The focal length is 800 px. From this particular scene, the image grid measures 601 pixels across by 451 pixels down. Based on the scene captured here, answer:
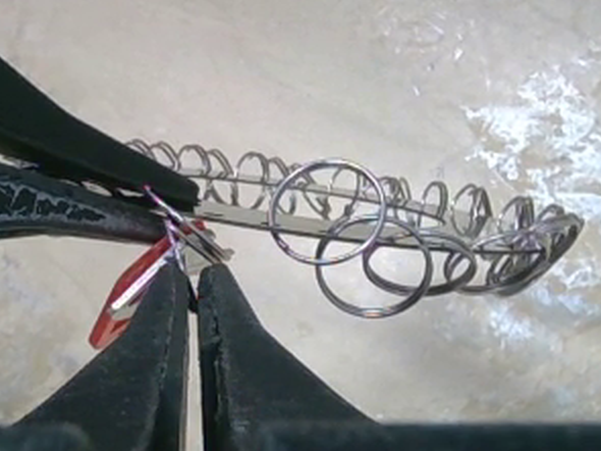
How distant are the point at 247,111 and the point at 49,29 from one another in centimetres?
17.9

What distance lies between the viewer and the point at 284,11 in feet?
1.440

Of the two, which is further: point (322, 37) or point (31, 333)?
point (31, 333)

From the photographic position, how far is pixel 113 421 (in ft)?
0.255

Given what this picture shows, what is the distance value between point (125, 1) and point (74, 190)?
0.386 meters

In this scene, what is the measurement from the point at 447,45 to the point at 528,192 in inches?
3.32

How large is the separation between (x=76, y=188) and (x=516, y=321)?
24.7 centimetres

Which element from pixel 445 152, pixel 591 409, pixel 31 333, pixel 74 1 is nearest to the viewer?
pixel 591 409

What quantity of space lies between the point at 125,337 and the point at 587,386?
0.265 m

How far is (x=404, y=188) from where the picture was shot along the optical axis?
0.372 metres

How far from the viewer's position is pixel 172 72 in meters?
0.464

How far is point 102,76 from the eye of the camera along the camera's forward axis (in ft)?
1.599

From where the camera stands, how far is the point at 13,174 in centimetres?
12.9

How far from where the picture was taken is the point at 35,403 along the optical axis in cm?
44.5

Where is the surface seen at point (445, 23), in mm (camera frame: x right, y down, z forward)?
(69, -98, 395)

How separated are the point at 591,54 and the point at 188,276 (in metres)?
0.276

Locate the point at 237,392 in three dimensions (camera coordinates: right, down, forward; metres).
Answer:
(-0.007, 0.018, 0.088)

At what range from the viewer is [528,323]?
0.344m

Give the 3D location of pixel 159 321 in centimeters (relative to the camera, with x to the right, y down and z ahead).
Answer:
(-2.0, 1.3, 11.2)

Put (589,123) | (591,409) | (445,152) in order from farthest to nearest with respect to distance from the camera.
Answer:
(445,152), (589,123), (591,409)

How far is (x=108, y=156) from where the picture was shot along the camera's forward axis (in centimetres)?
14.6

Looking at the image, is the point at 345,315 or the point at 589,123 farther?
the point at 345,315
